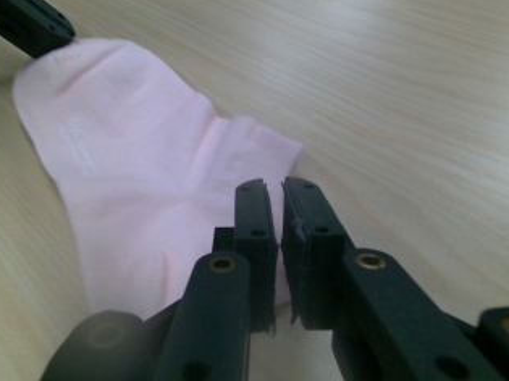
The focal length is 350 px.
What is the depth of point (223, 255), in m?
0.07
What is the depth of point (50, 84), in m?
0.19
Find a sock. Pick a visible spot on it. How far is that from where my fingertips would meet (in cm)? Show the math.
Where the fingertips would meet: pixel (271, 207), depth: about 11.2 cm
Sock: pixel (134, 180), depth: about 15.1 cm
Forward = object depth - fingertip depth = 15.1 - 11.2 = 3.9 cm
Right of the fingertips: about -5.6 cm
Down from the fingertips: about -1.0 cm
Distance = sqrt(forward^2 + right^2 + down^2) = sqrt(3.9^2 + (-5.6)^2 + (-1.0)^2) = 6.9 cm
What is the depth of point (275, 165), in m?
0.15
